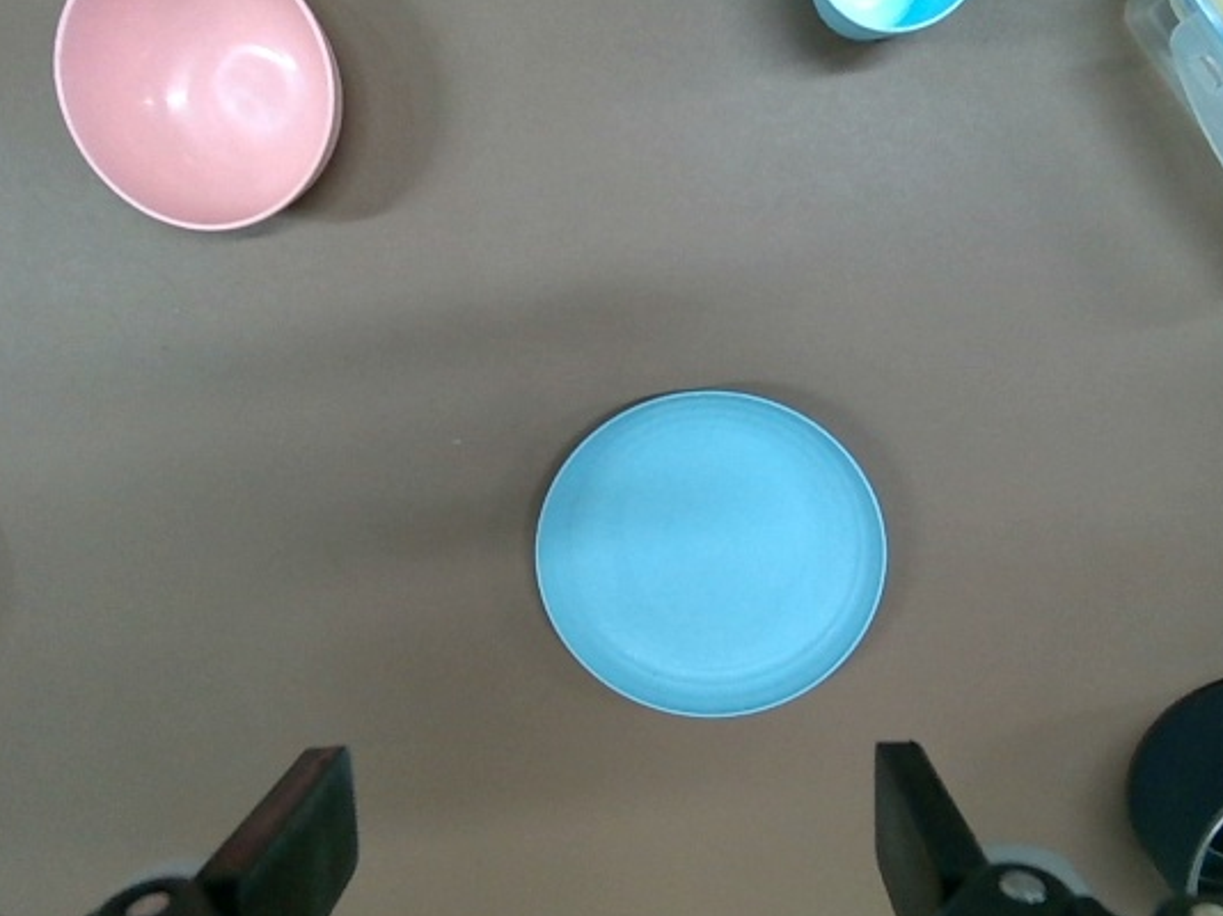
- Check whether the blue plate seen at (711,550) measures more than 10 cm from side to side.
- Yes
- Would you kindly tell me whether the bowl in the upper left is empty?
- Yes, it is empty.
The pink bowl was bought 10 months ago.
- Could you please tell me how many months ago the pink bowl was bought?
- 10 months ago
- What's the depth of the blue plate seen at (711,550) in this frame?
- 52.8 cm
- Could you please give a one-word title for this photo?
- Tableware
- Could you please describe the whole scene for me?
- A round blue plate lies near the middle of a plain brownish-grey surface, with a pink bowl at the upper left. Part of a blue cup or bowl shows at the top edge, a clear plastic container at the upper right, and a dark rounded object at the lower right. Two dark gripper fingers reach in from the bottom.
